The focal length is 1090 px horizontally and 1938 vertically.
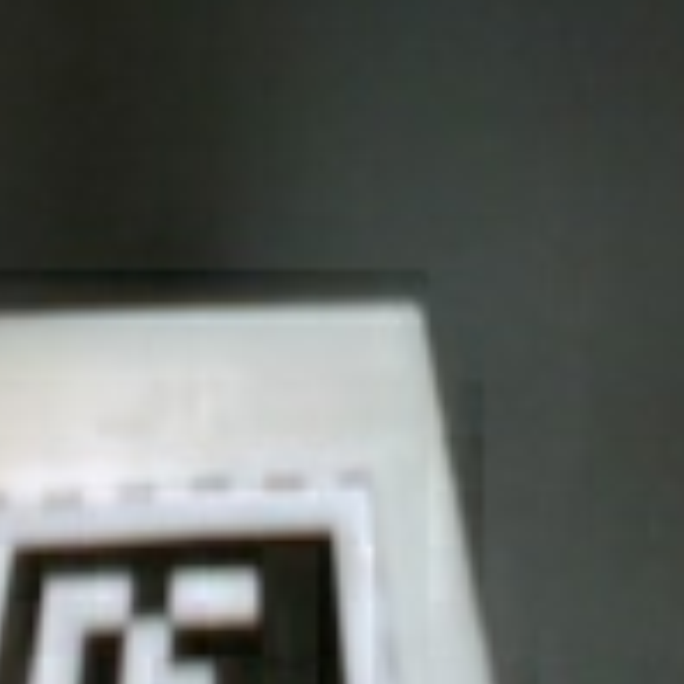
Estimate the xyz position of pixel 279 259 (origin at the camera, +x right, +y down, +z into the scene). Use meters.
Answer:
(-0.009, -0.007, 0.160)

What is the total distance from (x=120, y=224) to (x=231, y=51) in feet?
0.072

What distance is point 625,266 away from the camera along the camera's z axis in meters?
0.166

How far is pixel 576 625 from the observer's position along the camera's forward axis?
18.2 centimetres

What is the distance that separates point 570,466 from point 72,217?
7.9 cm

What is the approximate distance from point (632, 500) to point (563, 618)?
0.016 meters

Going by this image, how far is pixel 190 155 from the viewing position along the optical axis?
0.154 metres

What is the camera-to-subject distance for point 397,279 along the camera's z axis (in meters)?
0.163

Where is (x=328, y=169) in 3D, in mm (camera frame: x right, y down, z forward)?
(-2, -14, 157)

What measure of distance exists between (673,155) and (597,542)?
38 mm

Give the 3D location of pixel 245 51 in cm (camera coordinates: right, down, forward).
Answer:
(-1.4, -2.3, 15.1)

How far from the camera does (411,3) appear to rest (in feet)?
0.497

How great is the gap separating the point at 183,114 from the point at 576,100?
0.185 ft

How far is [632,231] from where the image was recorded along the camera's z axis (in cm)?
16.4

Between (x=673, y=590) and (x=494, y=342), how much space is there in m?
0.040

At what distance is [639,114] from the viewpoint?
15.9 cm

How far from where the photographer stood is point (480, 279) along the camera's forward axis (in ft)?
0.538

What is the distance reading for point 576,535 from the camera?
6.99 inches
